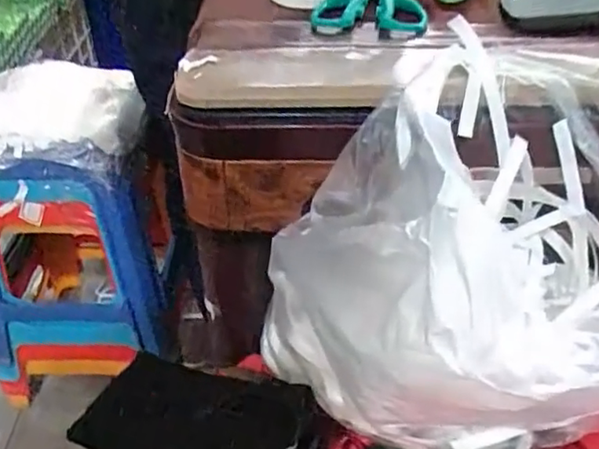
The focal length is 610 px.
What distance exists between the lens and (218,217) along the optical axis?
50.9 centimetres

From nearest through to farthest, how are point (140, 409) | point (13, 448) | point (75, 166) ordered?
point (140, 409), point (75, 166), point (13, 448)

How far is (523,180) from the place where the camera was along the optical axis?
437 mm

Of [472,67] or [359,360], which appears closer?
[359,360]

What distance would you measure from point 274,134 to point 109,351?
706 mm

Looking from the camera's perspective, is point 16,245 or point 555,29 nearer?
point 555,29

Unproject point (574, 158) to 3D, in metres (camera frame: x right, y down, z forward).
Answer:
(0.192, -0.045, 0.445)

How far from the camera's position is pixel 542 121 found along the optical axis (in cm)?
43.9

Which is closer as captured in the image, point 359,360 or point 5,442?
point 359,360

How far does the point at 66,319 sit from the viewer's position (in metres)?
1.007

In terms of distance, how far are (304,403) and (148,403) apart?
130 millimetres

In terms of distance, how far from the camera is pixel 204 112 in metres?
0.450

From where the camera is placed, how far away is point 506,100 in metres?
0.441

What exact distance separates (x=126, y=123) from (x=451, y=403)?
2.387 ft

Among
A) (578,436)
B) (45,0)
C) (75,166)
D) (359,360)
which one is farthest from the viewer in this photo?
(45,0)

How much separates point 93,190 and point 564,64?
66.5 cm

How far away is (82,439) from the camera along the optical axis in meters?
0.484

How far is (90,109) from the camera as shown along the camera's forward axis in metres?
0.905

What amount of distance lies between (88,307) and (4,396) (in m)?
0.308

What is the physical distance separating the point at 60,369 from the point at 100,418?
0.608 m

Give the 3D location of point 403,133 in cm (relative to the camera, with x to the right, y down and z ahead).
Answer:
(6.0, -5.3, 36.7)

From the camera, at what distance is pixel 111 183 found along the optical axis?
0.890 metres

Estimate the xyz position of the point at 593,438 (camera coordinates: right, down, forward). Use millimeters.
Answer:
(197, 144, 417)
